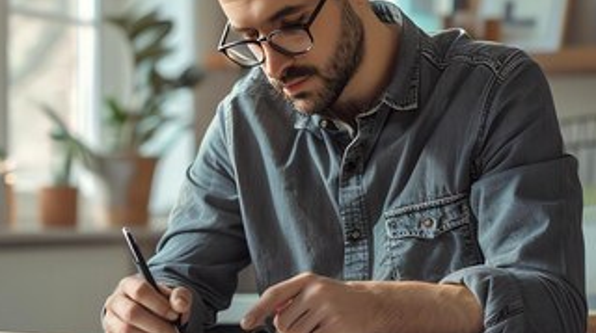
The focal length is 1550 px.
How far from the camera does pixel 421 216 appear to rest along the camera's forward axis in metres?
2.09

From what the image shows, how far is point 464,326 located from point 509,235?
7.3 inches

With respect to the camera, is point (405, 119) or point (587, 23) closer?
point (405, 119)

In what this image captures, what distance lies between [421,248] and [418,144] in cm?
14

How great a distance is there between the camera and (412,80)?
2.14 m

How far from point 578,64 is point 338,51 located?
227 centimetres

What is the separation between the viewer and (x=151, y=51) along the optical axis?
4.28m

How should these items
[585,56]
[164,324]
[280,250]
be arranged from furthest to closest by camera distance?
1. [585,56]
2. [280,250]
3. [164,324]

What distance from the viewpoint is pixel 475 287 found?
1807 mm

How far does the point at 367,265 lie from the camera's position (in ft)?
6.95

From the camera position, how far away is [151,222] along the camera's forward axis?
14.5 ft

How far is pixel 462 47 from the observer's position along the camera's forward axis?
2.17 meters

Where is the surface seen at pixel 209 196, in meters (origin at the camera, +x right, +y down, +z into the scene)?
(-0.13, 0.04, 2.31)

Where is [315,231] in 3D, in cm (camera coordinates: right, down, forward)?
(2, 9, 218)

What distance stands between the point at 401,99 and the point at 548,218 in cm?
32

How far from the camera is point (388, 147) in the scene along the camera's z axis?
83.9 inches

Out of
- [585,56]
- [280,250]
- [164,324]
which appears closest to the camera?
[164,324]

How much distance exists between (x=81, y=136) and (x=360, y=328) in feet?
9.64

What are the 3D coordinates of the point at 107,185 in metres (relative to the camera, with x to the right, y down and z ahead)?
(-0.53, 0.05, 4.27)

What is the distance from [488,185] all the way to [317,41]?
0.31m

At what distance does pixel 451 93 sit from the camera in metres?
2.12

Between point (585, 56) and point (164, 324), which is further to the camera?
point (585, 56)

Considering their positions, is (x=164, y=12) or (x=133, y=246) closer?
(x=133, y=246)
